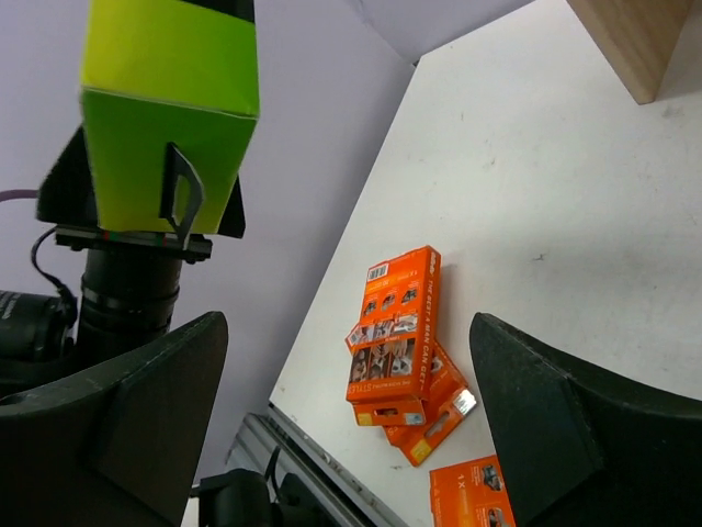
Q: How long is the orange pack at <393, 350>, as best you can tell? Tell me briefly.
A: 0.190 metres end to end.
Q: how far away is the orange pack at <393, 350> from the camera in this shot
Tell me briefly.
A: Roughly 0.451 metres from the viewpoint.
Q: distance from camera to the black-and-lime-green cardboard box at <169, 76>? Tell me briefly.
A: Close to 0.142 metres.
